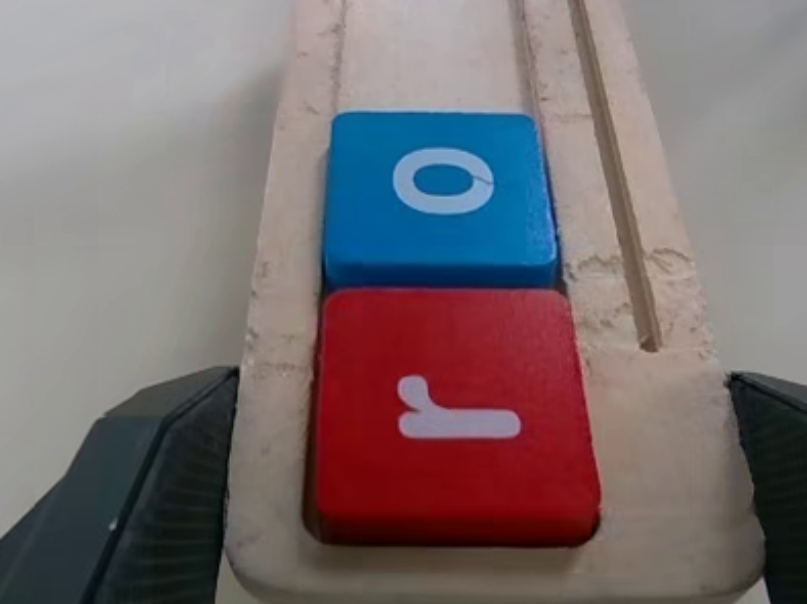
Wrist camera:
<question>is the blue block located at (439, 199) over 73 mm wide</question>
<answer>no</answer>
